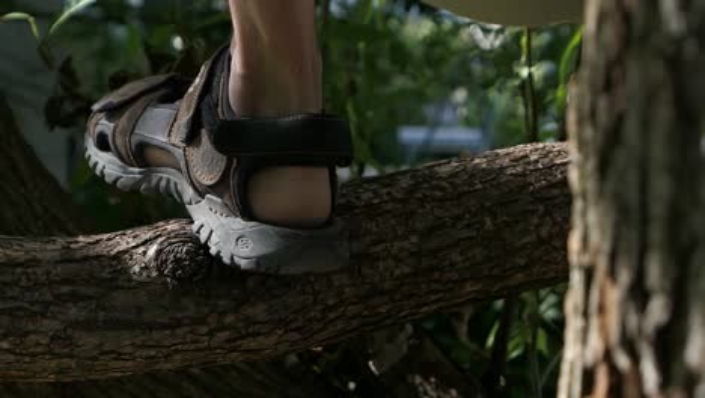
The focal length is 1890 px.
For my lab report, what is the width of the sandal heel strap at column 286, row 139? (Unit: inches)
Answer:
1.4 in.
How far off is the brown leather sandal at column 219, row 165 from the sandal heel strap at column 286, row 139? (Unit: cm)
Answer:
8.1 cm.
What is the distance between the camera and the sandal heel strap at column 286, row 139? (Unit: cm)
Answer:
152.5 cm.
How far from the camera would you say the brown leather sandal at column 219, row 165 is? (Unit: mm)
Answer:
1577 mm.
